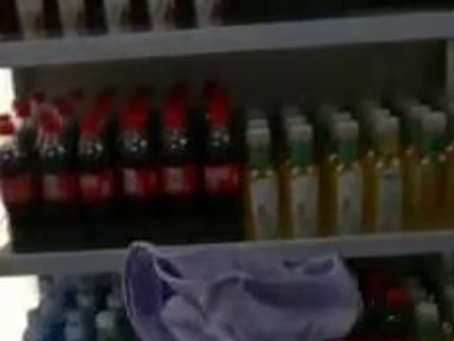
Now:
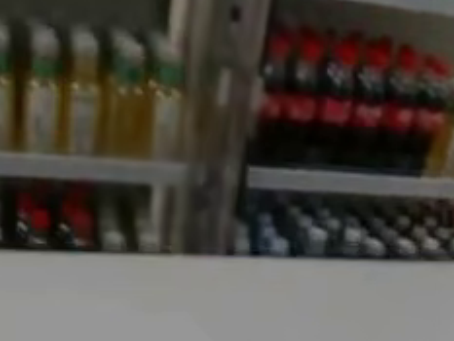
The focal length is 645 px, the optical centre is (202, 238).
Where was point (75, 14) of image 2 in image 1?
[353, 91]
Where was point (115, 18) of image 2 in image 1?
[393, 87]
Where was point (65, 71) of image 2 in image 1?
[366, 151]
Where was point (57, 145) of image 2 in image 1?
[364, 224]
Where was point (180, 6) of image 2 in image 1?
out of view
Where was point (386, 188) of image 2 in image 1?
out of view
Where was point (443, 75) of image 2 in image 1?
out of view
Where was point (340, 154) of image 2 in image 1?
out of view
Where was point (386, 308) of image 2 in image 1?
out of view
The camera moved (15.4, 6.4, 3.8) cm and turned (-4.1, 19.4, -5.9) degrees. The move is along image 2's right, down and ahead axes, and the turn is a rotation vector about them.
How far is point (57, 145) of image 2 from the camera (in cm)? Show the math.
In image 1: (364, 224)
Lens distortion: small
Corrected for the turn = (364, 224) rotated by (4.1, -19.4, 5.9) degrees = (146, 184)
Parallax in x = 146 − 57 = 89 px
Pixels from centre = 146 − 202 = -56 px
Depth = (focal length × move right − pixels from centre × move ahead) ÷ parallax = (645 × 15.4 − (-56) × 3.8) ÷ 89 = (9933 − (-212.8)) ÷ 89 = 10145.8 ÷ 89 = 114.0 cm
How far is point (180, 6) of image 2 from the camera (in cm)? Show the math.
In image 1: out of view, so can't triangulate
Depth by eye ≈ 141.4 cm
